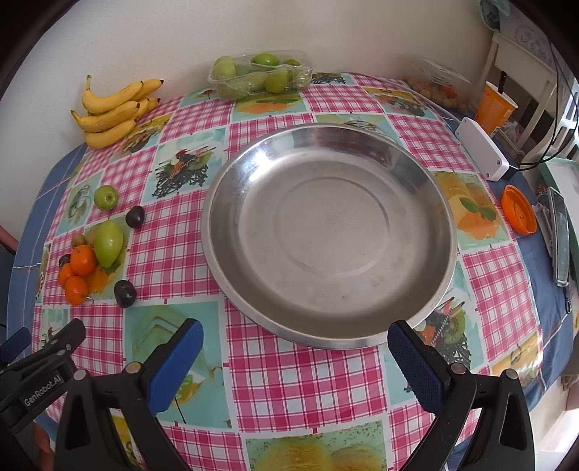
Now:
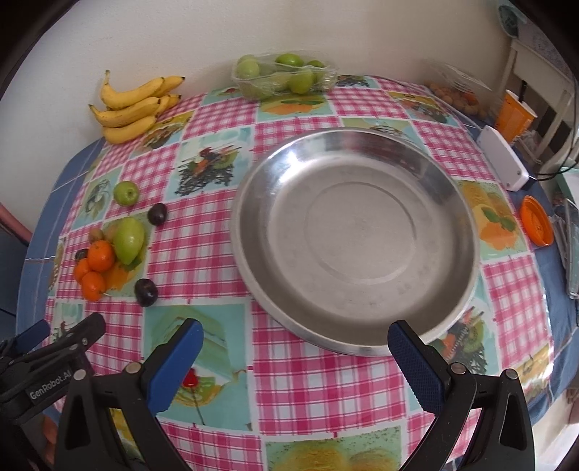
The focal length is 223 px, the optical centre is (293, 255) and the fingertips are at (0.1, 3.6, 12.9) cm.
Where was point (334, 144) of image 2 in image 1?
[303, 140]
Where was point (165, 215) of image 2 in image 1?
[143, 217]
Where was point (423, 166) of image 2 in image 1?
[394, 156]
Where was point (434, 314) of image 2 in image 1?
[409, 305]
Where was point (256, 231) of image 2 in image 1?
[226, 230]
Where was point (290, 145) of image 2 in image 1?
[259, 144]
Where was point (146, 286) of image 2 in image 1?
[124, 286]
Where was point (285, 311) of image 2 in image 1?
[256, 308]
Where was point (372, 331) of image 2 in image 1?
[346, 324]
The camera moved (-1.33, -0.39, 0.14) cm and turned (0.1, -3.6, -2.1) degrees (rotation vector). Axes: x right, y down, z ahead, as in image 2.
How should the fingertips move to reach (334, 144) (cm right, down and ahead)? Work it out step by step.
In image 1: (303, 140)
Lens distortion: too large to triangulate
Depth by eye ≈ 23.2 cm
Right of the camera ≈ 4.7 cm
Down from the camera ≈ -12.8 cm
From the fingertips = (right, down, depth) − fingertips = (4.7, -12.8, 23.2) − (0.1, 3.6, 12.9) = (4.6, -16.4, 10.3) cm
If I closed now, would that point be between the fingertips? no
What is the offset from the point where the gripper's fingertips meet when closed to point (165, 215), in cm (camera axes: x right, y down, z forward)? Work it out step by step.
In image 1: (143, 217)
Lens distortion: too large to triangulate
Depth by eye ≈ 22.6 cm
Right of the camera ≈ -15.0 cm
Down from the camera ≈ -4.7 cm
From the fingertips = (right, down, depth) − fingertips = (-15.0, -4.7, 22.6) − (0.1, 3.6, 12.9) = (-15.1, -8.3, 9.7) cm
If I closed now, would that point be between the fingertips? no
